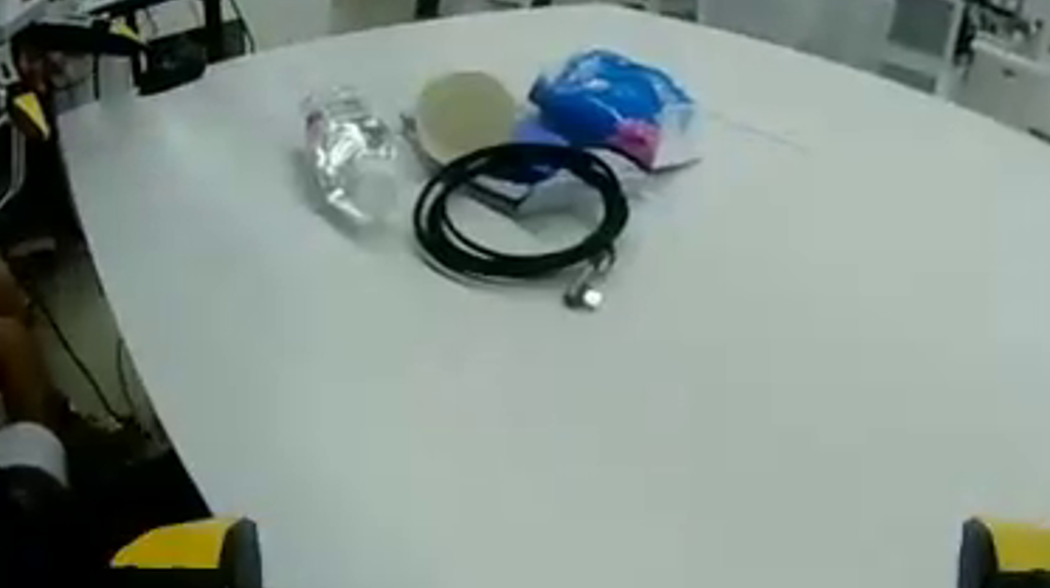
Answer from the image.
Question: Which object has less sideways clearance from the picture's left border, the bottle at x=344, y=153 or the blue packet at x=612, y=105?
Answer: the bottle

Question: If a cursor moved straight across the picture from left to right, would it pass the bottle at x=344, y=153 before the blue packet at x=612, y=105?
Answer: yes

